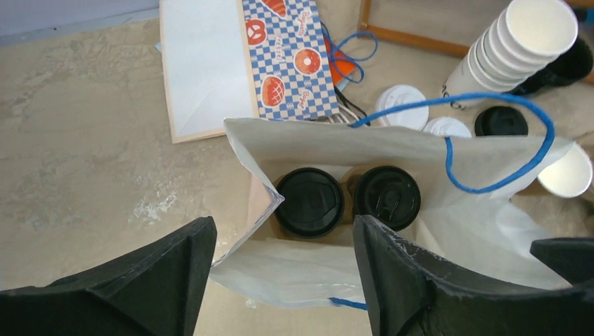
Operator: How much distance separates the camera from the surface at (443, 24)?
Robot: approx. 0.577 m
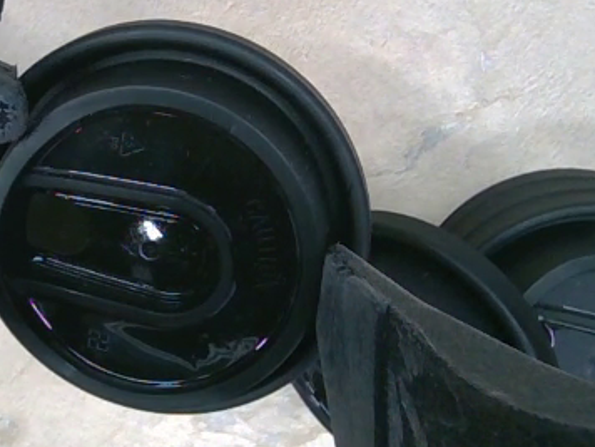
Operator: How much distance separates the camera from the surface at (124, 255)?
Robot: approx. 0.144 m
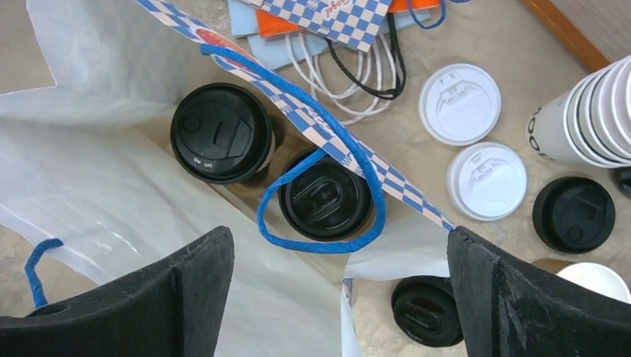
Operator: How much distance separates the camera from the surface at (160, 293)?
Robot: approx. 0.092 m
